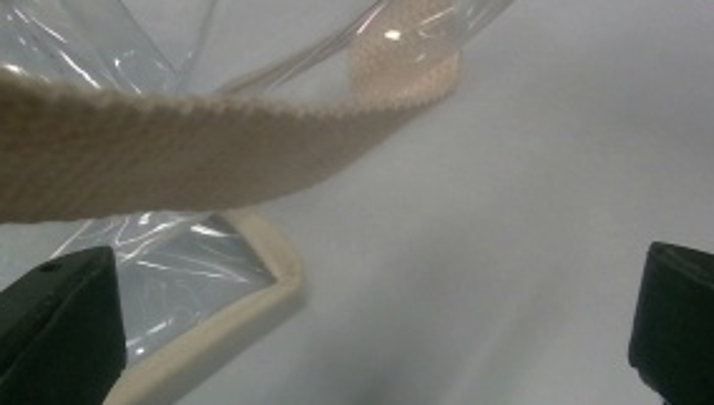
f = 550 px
What's the distance to the spot at (526,260) from the camera position?
[a] 0.220 metres
[b] 1.005 metres
[c] 2.147 metres
[d] 0.470 metres

[a]

Does the spot at (494,109) fall at a range of less than 0.2 metres from the camera?
[a] Yes
[b] No

[b]

I need the depth offset of the spot at (373,222) relative to the spot at (230,114), please.
[a] 0.036 metres
[b] 0.166 metres
[c] 0.017 metres
[d] 0.078 metres

[b]

